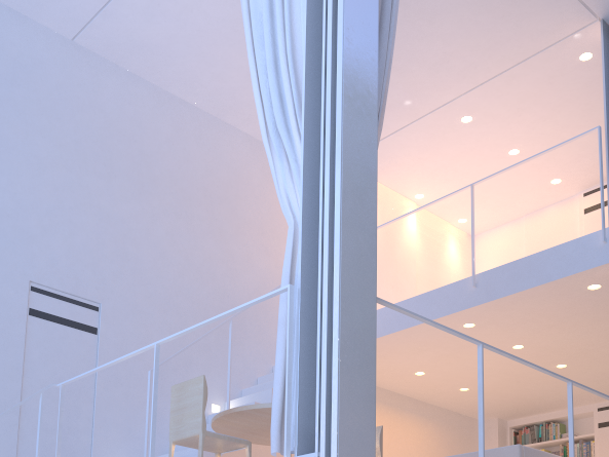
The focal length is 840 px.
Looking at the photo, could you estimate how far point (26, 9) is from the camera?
4316 mm

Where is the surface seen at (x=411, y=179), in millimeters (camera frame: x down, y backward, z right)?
(-264, -5648, 646)

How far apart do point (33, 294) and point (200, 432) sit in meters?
1.39

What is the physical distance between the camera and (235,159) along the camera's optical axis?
506 centimetres

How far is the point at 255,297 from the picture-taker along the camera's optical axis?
4.82 metres

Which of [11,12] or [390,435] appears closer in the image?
[11,12]

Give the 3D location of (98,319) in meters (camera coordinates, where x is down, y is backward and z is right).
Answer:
(0.41, -4.03, -0.98)

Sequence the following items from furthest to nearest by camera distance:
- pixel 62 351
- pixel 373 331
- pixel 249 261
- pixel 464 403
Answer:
1. pixel 464 403
2. pixel 249 261
3. pixel 62 351
4. pixel 373 331

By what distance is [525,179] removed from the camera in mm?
5664

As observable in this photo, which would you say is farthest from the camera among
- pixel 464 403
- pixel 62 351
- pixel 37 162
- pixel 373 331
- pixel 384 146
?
pixel 464 403

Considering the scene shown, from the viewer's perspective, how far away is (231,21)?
4416mm

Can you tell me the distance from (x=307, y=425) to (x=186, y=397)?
768 mm

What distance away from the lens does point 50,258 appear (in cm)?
396

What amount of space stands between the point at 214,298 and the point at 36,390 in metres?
1.22

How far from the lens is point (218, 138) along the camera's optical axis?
5017 millimetres

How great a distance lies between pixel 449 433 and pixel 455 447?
11 centimetres

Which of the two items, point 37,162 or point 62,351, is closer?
point 62,351

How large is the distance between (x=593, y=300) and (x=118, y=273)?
228cm

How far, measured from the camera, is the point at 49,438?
142 inches

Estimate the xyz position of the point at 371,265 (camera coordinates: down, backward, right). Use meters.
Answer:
(0.11, -2.47, 0.19)

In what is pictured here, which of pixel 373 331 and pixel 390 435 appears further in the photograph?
pixel 390 435

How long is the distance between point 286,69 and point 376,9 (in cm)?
34

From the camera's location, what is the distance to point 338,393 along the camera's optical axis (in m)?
2.21
